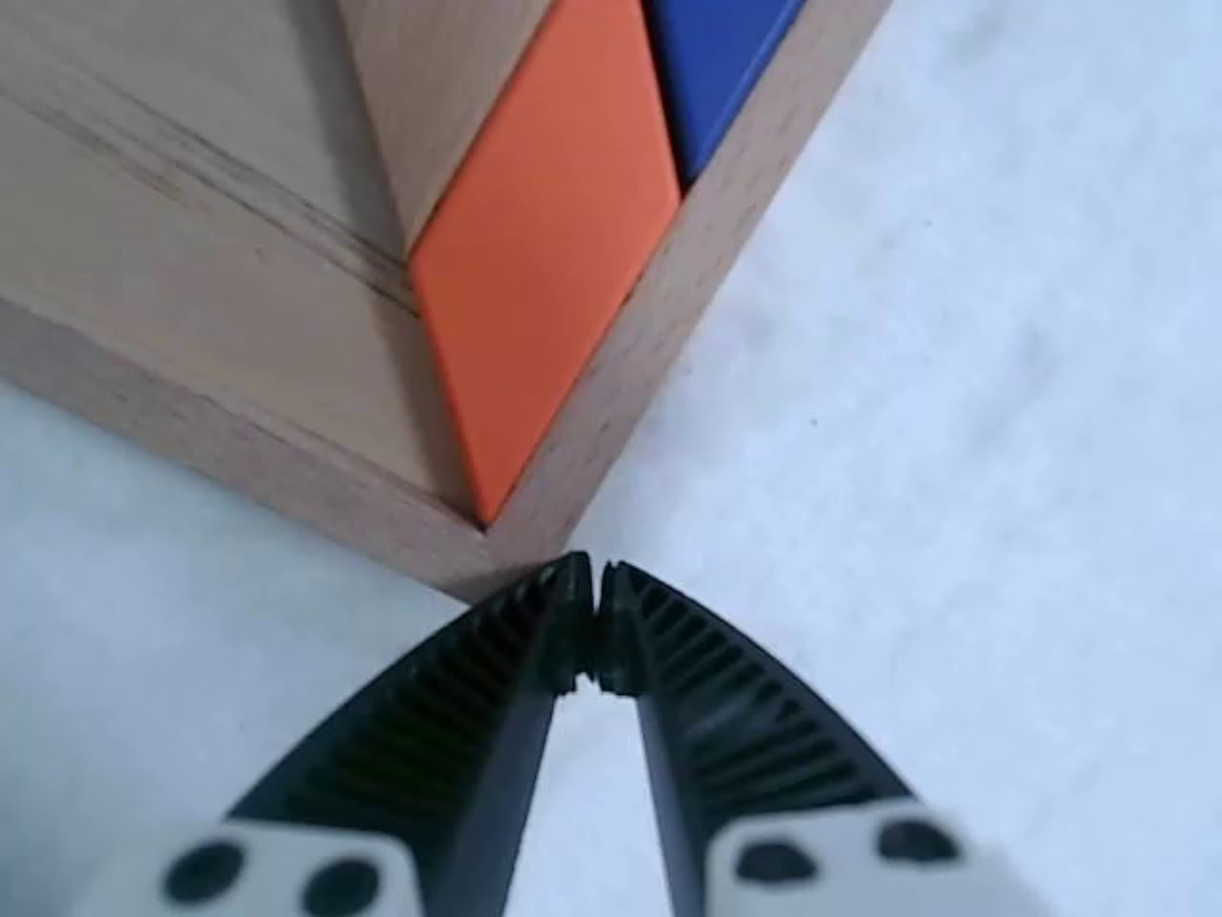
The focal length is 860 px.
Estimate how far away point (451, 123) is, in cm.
10.2
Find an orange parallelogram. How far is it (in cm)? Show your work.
Position in the image: (545, 247)
Edge pixels: (446, 195), (625, 298)
Size in pixels = sqrt((625 - 446)**2 + (298 - 195)**2) = 207 px
Physical size ~ 2.5 cm
Distance = focal length * physical size / size in pixels = 860 * 2.5 / 207 = 10.4 cm
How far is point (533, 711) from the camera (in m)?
0.102
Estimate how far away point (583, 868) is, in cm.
13.6
